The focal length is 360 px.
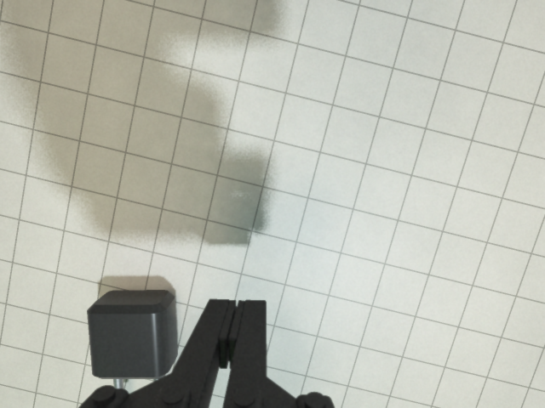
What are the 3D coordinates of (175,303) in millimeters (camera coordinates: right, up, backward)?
(-48, -50, -177)

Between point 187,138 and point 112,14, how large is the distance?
0.06 metres

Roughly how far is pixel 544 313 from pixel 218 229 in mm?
165

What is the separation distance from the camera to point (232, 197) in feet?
0.56

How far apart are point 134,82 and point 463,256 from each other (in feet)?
0.57

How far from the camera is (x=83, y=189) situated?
6.71 inches

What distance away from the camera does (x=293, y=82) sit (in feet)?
0.53

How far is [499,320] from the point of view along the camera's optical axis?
6.93 inches

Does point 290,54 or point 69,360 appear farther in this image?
point 69,360

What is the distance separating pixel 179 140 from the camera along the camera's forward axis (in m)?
0.17

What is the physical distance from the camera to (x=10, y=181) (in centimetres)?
17.0

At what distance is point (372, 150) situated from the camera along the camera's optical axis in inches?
6.53

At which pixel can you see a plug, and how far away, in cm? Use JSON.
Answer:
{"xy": [133, 335], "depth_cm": 15.5}

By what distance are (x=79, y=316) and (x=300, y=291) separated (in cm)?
11.1

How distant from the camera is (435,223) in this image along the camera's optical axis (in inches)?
6.69

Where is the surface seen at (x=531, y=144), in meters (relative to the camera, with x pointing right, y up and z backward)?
(0.119, 0.027, -0.164)
